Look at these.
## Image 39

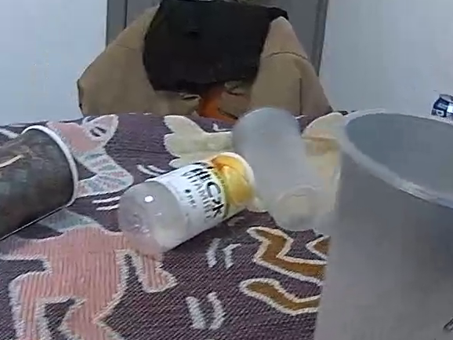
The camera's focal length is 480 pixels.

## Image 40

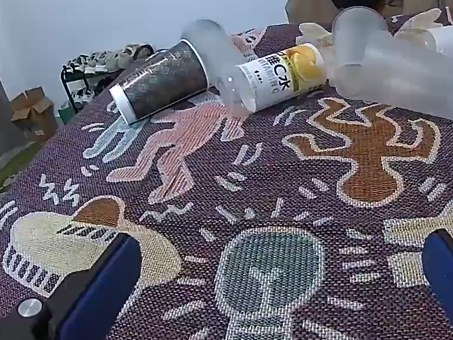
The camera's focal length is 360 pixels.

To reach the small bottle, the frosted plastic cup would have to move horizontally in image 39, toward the left.
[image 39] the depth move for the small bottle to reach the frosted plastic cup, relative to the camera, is closer
